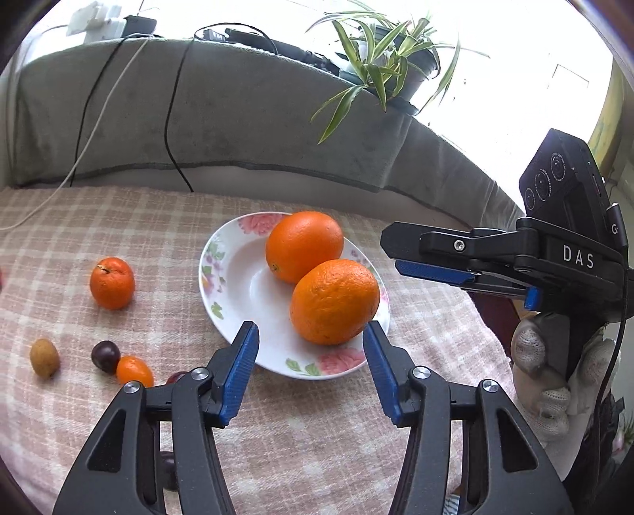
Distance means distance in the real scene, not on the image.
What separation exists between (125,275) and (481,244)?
22.4 cm

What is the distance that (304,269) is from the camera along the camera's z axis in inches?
8.23

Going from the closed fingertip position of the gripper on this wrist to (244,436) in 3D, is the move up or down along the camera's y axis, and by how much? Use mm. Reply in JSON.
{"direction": "down", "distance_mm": 82}

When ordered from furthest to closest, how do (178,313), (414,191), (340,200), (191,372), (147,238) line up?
(414,191) > (340,200) > (147,238) > (178,313) > (191,372)

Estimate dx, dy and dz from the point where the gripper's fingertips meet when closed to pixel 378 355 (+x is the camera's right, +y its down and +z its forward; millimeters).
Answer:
(28, 4, -35)

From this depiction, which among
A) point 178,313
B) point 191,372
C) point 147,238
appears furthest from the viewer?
point 147,238

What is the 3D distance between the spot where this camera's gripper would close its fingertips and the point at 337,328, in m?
0.042

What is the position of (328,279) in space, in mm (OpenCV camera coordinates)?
(10, 11, 165)

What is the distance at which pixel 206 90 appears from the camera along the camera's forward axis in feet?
0.720

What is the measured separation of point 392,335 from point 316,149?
0.887 feet

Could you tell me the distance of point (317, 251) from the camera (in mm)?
209

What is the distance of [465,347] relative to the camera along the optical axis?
0.279 meters

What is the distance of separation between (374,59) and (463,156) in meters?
0.373

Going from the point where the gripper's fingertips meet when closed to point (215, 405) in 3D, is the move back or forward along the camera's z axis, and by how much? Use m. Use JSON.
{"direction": "back", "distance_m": 0.065}

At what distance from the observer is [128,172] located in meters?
0.252

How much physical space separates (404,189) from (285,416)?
1.425ft

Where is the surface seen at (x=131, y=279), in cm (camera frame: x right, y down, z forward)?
(-14.3, 1.3, 15.4)

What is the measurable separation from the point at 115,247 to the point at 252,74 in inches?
9.80

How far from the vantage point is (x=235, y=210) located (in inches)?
11.53

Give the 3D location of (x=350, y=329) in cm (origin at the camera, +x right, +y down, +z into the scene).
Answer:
(2.7, 4.7, 17.1)

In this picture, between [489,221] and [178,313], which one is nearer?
[178,313]

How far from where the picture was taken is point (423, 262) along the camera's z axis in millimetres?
107

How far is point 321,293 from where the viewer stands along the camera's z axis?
0.162m

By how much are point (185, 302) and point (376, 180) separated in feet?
1.046

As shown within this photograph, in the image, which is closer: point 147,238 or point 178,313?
point 178,313

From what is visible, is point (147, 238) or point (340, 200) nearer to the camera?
point (147, 238)

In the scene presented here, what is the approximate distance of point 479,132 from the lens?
1238 millimetres
